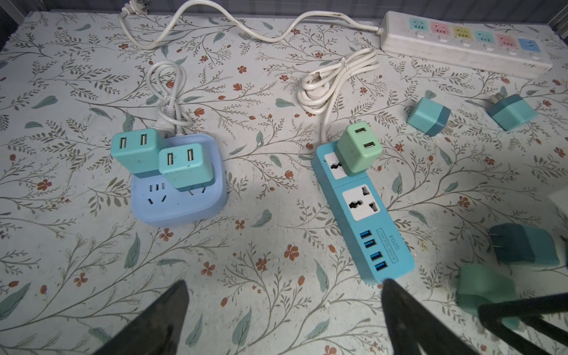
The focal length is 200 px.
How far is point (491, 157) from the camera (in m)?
0.303
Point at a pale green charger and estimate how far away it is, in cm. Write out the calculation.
Location: (358, 151)
Edge pixels: (345, 129), (368, 167)
Span in the image = √((368 − 345)² + (167 − 129)²) = 44 px
Physical span ≈ 4.6 cm
Depth = focal length × physical span ÷ span in the image = 200 × 4.6 ÷ 44 = 20.9 cm
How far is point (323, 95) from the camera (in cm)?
30.0
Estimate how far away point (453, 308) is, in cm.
21.8
